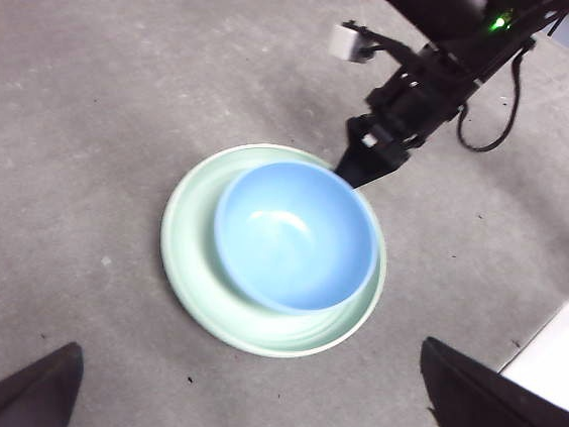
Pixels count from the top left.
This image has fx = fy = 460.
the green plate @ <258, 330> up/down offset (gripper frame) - Down: 134 millimetres
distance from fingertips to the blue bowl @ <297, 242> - 328 millimetres
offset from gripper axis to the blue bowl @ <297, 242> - Right: 41 millimetres, down: 86 millimetres
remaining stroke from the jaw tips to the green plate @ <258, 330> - 231 millimetres
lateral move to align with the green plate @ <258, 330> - Right: 3 millimetres
